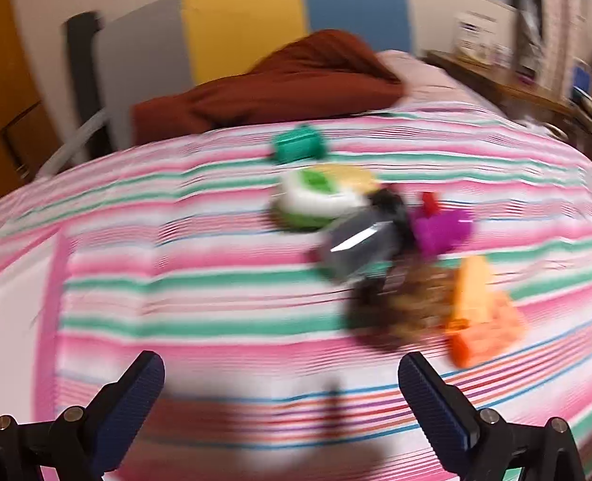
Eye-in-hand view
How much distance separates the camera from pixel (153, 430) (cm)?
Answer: 14.3 centimetres
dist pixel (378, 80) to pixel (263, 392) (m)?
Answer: 0.472 metres
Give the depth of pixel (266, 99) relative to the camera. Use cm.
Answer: 42.3 centimetres
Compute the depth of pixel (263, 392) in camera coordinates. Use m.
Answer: 0.162 metres
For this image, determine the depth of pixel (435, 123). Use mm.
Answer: 434 millimetres
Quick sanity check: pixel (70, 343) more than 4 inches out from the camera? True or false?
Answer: true
